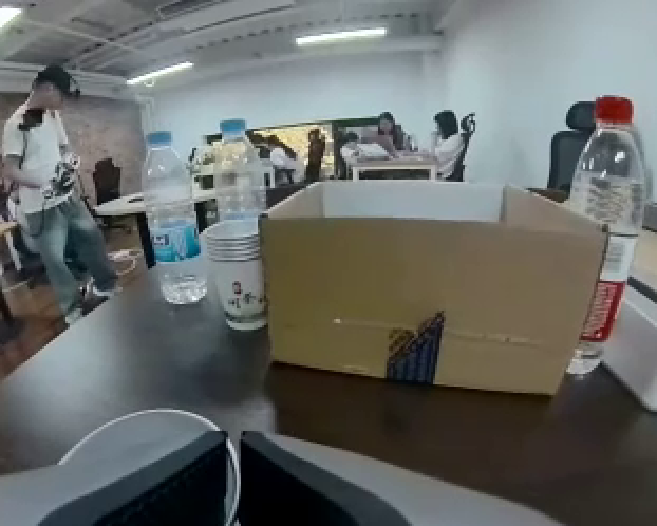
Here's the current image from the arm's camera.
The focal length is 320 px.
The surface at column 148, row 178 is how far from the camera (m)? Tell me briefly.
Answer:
Around 0.33 m.
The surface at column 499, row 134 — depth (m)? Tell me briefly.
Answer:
Looks like 2.89 m.
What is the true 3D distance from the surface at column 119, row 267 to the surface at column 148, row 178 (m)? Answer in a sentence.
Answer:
It comes to 2.99 m.
